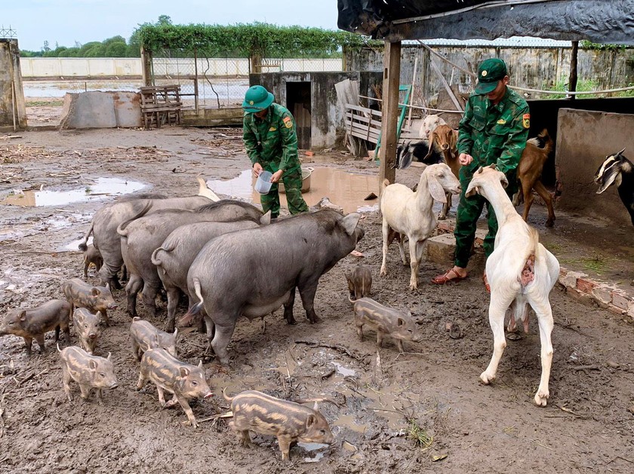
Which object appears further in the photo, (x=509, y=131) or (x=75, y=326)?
(x=509, y=131)

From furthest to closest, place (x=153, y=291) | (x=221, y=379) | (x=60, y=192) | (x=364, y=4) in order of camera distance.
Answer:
(x=60, y=192) → (x=364, y=4) → (x=153, y=291) → (x=221, y=379)

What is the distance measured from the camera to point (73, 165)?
14.2m

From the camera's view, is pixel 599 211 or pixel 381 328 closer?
pixel 381 328

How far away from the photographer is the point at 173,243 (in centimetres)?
538

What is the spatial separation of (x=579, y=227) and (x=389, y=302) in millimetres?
3483

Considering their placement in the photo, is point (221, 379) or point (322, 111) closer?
point (221, 379)

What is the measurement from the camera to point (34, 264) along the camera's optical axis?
7.36 metres

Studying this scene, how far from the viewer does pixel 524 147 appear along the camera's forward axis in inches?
236

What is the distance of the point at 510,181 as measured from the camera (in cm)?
619

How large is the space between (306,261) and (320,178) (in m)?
7.72

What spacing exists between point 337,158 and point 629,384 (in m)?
12.1

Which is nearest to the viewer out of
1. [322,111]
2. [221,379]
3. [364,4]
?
[221,379]

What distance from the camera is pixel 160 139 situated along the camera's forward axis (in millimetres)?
18922

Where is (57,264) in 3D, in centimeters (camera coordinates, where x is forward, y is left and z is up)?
(737, 317, -34)

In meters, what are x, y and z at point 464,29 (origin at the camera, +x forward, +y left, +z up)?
(6.17, -1.51, 2.14)

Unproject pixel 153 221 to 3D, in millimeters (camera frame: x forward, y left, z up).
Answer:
(5824, 1582, 153)

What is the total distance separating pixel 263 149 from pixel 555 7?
385 cm

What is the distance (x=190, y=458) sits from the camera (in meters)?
3.84

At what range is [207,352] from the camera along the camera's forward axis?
5.21m

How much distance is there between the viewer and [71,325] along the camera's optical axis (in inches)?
231

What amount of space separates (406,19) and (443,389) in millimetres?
4663

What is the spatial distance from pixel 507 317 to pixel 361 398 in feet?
6.71
